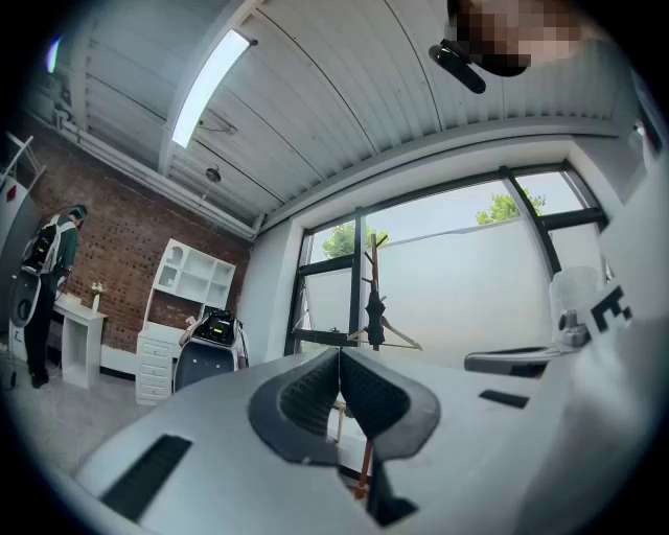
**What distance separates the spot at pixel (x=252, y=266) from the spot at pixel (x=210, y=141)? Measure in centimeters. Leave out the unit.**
188

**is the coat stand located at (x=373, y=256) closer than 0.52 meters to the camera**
no

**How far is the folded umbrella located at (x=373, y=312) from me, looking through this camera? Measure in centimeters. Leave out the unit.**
70

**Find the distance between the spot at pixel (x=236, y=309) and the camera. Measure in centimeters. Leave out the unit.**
227

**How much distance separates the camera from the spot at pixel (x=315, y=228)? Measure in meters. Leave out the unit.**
2.27

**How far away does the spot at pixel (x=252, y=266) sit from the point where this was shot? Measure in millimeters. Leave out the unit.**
2427

